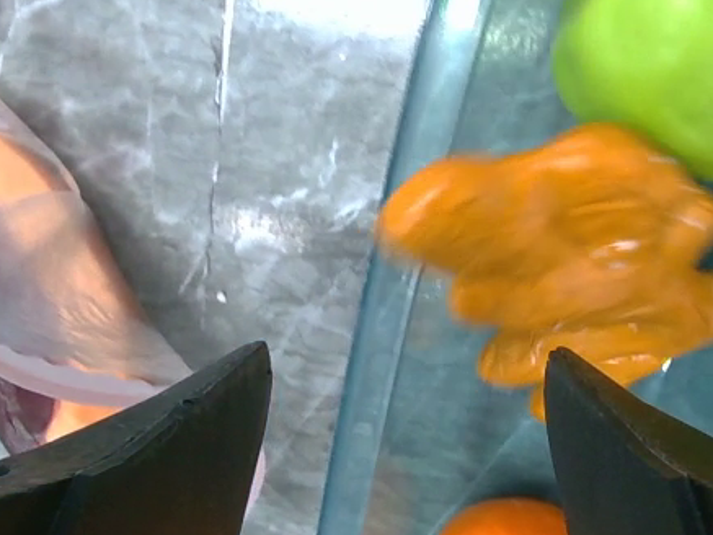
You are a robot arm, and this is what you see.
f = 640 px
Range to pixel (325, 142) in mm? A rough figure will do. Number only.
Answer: 258
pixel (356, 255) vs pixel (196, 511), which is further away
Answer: pixel (356, 255)
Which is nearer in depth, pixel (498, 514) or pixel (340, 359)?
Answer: pixel (498, 514)
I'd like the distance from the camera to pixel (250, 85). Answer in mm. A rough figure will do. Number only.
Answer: 266
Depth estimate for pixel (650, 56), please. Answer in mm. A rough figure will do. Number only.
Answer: 137
